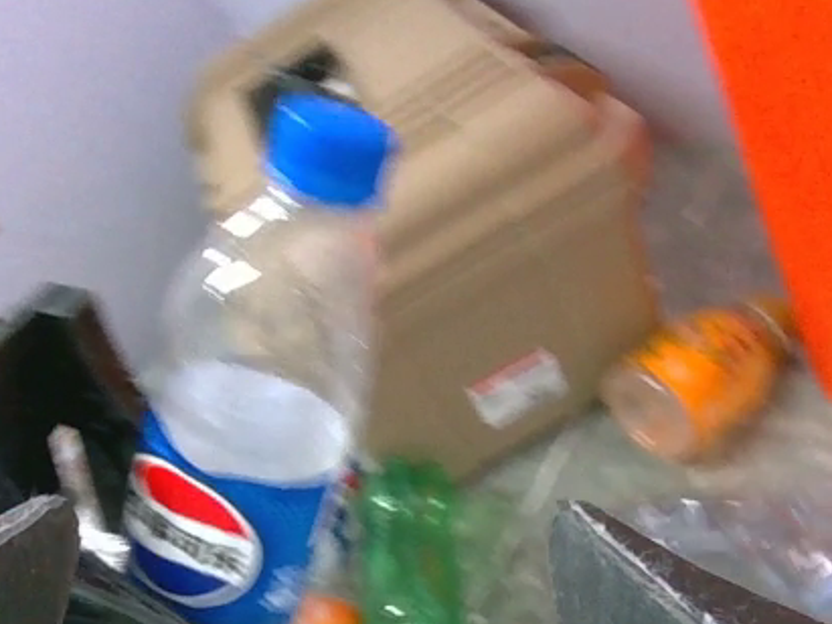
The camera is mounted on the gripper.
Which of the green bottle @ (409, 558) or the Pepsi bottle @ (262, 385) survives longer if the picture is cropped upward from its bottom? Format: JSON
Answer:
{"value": "the Pepsi bottle"}
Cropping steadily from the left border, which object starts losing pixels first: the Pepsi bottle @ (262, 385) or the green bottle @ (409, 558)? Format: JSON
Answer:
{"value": "the Pepsi bottle"}
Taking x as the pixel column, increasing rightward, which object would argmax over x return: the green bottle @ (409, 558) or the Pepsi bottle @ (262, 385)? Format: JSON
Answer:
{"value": "the green bottle"}
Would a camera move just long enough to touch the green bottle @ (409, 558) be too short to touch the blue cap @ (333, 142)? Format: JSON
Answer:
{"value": "no"}
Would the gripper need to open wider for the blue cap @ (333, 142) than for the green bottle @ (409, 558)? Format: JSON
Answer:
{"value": "no"}
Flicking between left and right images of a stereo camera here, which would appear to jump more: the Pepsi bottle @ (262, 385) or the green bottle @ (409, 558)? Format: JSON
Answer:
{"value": "the Pepsi bottle"}
